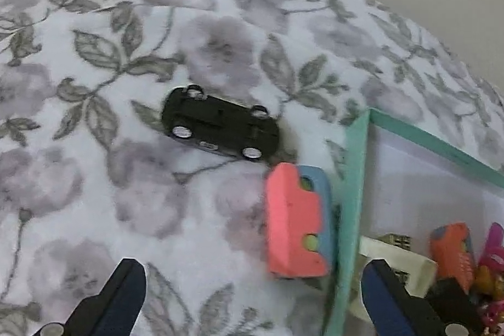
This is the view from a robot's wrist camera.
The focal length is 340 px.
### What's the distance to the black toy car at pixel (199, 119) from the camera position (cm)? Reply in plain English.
Seen from the camera, the black toy car at pixel (199, 119) lies at a depth of 19.5 cm.

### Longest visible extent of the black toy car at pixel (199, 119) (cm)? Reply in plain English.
Measured end to end, the black toy car at pixel (199, 119) is approximately 7.4 cm.

